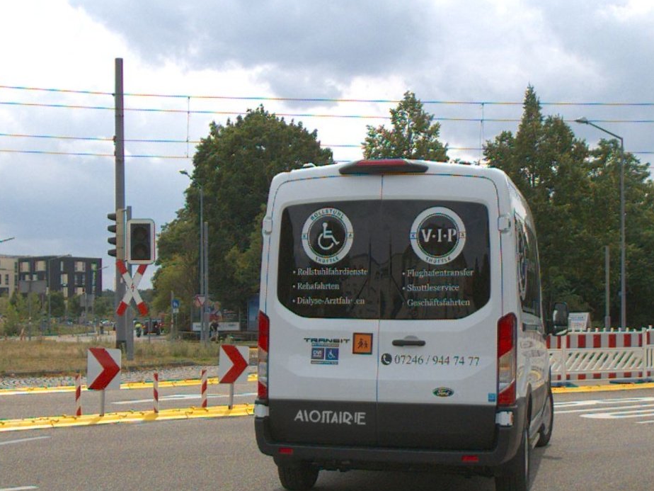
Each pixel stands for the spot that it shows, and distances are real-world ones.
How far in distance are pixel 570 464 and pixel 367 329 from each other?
3627 mm

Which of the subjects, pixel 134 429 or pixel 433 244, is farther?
pixel 134 429

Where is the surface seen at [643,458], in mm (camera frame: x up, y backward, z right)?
(-1992, -11163, 3099)

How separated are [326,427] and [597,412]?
916cm

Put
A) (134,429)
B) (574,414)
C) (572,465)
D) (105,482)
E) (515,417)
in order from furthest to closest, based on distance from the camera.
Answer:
(574,414), (134,429), (572,465), (105,482), (515,417)

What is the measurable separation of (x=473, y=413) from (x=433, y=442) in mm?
333

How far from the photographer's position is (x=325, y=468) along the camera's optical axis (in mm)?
9107

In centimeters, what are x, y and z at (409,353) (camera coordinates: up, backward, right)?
(-72, -797, 57)

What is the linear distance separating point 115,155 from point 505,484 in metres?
25.0

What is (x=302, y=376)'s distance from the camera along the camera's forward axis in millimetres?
8138

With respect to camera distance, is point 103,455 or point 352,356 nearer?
point 352,356

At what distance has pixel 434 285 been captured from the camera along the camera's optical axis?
8.00m

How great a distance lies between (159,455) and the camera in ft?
36.1

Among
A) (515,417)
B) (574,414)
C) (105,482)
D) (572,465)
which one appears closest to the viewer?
(515,417)

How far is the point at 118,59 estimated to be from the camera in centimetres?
3521

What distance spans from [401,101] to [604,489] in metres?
56.6

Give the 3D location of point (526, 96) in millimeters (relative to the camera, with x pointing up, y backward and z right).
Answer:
(7280, -59298, 10252)

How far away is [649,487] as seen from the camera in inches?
373

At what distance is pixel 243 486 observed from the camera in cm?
933

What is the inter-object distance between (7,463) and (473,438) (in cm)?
474

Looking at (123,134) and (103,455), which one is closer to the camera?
(103,455)

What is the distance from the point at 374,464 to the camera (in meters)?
8.90

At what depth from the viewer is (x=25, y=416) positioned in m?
13.8
